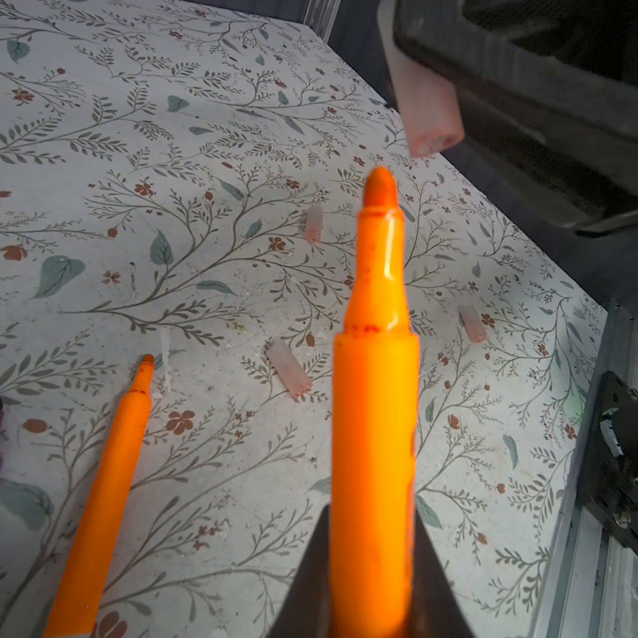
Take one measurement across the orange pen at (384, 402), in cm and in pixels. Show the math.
True size: about 1.4 cm
Endpoints: (333, 401), (416, 404)
Apparent size = sqrt((416 - 333)^2 + (404 - 401)^2) = 83 px
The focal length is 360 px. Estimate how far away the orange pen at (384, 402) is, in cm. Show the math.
Distance = focal length * true size / apparent size = 360 * 1.4 / 83 = 6.1 cm
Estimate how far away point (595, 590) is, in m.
0.27
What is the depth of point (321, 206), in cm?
37.5
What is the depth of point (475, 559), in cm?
23.6
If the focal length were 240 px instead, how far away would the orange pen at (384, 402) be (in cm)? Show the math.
Distance = focal length * true size / apparent size = 240 * 1.4 / 83 = 4.0 cm
